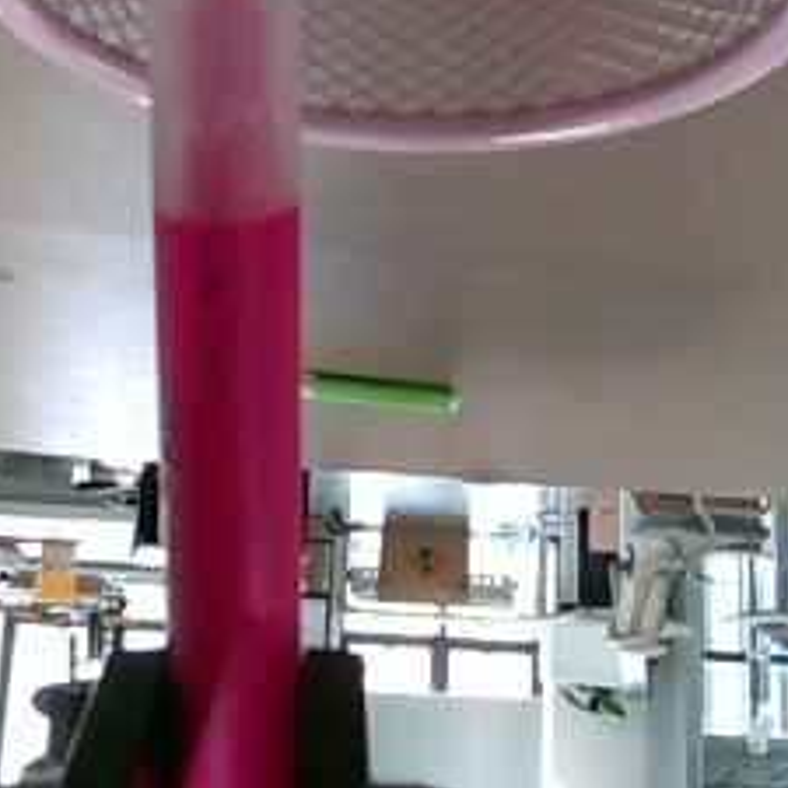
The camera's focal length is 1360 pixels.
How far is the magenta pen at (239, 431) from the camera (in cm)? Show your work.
True size ~ 1.4 cm
Opposite edges: (164, 430), (304, 433)
Size in the image = sqrt((304 - 164)**2 + (433 - 430)**2) = 140 px
Depth = focal length * true size / size in the image = 1360 * 1.4 / 140 = 13.6 cm
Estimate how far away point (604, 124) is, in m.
0.17
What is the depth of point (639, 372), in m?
0.79
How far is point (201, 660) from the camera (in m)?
0.14
